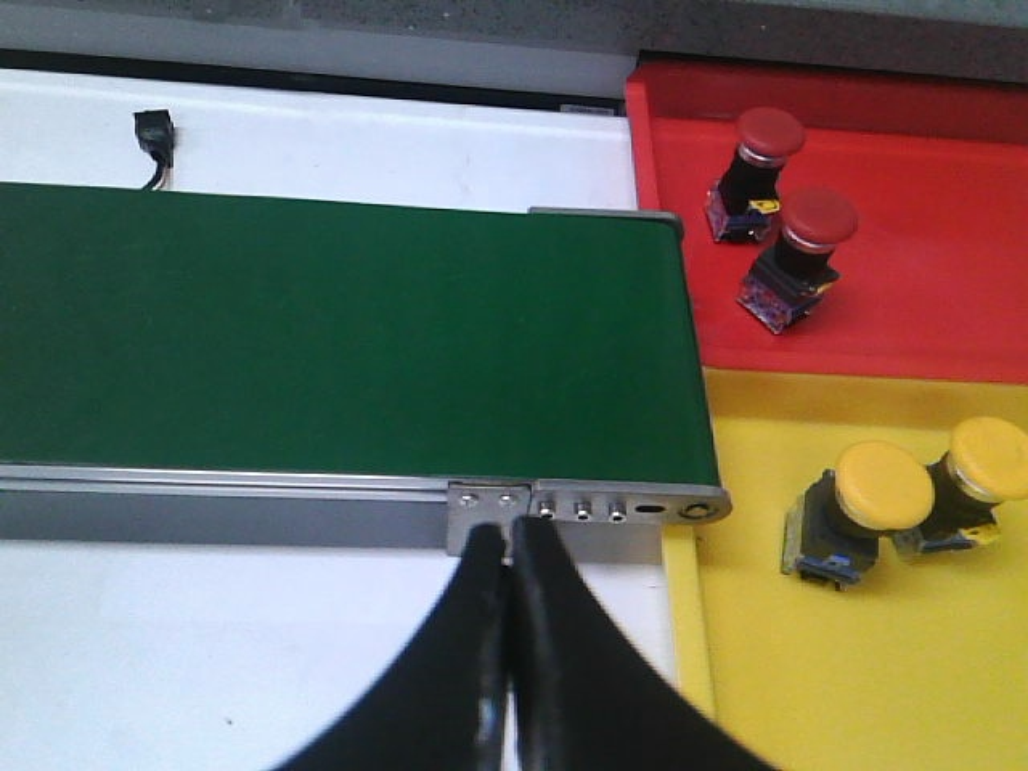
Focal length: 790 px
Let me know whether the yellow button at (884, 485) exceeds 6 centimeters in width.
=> no
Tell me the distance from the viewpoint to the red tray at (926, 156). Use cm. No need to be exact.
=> 55
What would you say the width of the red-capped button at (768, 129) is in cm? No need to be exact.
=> 3
